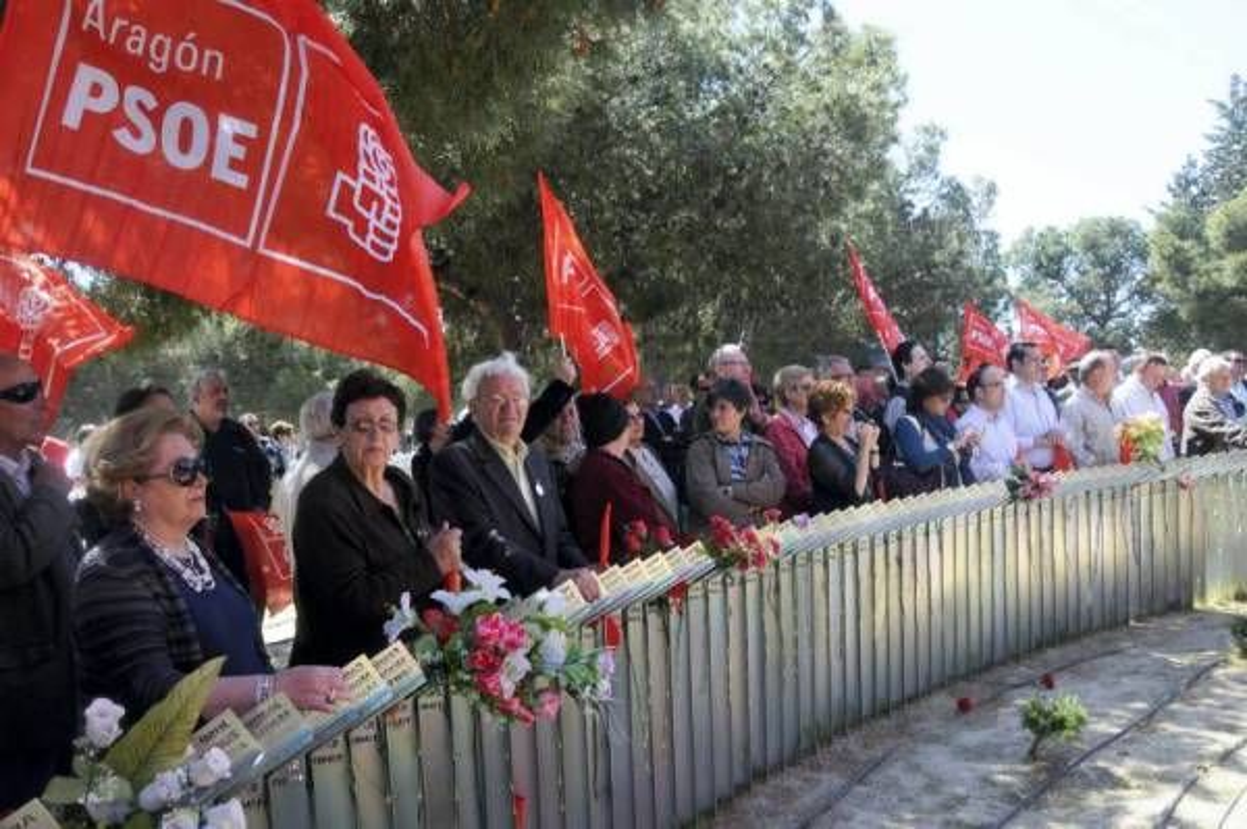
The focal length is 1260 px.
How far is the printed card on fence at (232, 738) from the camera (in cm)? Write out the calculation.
Opposite edges: (208, 721), (243, 765)
Physical span ≈ 11.6 cm
Apparent span = √((243 - 208)² + (765 - 721)²) = 56 px
Distance from the camera = focal length · physical span / apparent span = 1260 · 11.6 / 56 = 261.0 cm
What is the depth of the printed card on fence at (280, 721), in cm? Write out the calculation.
Opposite edges: (266, 699), (299, 744)
Physical span ≈ 12.2 cm
Apparent span = √((299 - 266)² + (744 - 699)²) = 56 px
Distance from the camera = focal length · physical span / apparent span = 1260 · 12.2 / 56 = 274.5 cm
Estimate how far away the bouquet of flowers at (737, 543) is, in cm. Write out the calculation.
Opposite edges: (703, 535), (777, 556)
Physical span ≈ 32.8 cm
Apparent span = √((777 - 703)² + (556 - 535)²) = 77 px
Distance from the camera = focal length · physical span / apparent span = 1260 · 32.8 / 77 = 536.7 cm
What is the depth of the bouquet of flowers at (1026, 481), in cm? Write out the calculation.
Opposite edges: (1004, 483), (1055, 483)
Physical span ≈ 32.8 cm
Apparent span = 1055 - 1004 = 51 px
Distance from the camera = focal length · physical span / apparent span = 1260 · 32.8 / 51 = 810.4 cm
